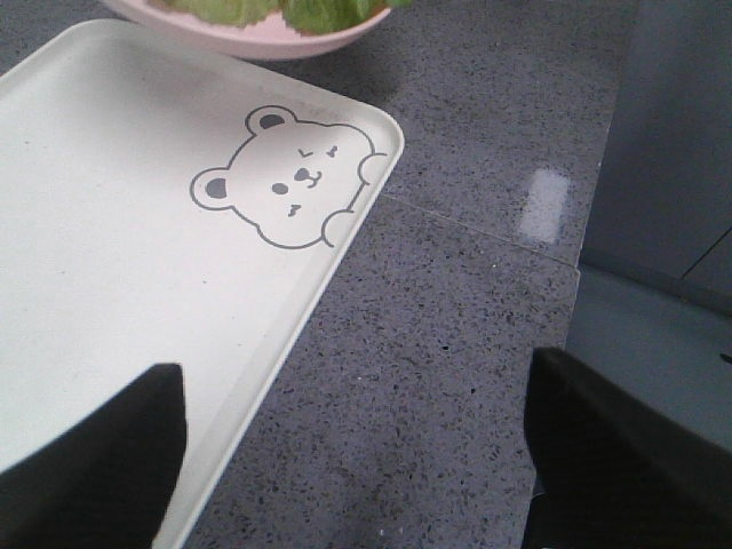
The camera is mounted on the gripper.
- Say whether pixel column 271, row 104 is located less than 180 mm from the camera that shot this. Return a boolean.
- false
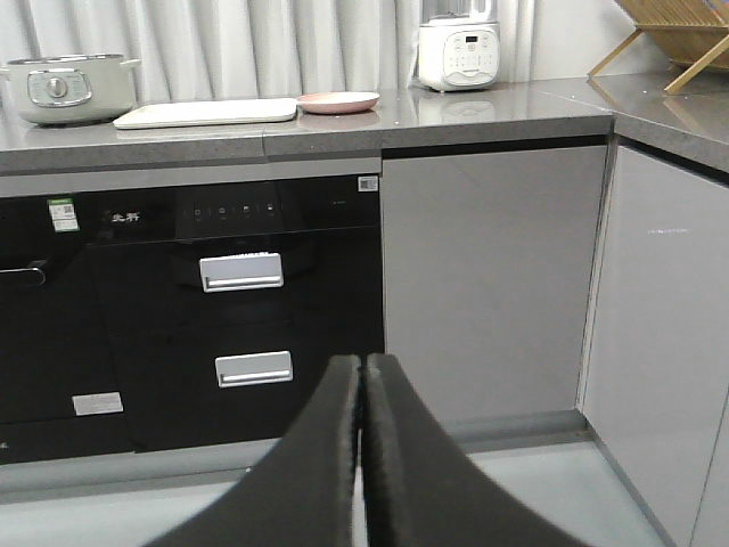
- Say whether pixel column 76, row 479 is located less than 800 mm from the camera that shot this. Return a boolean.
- false
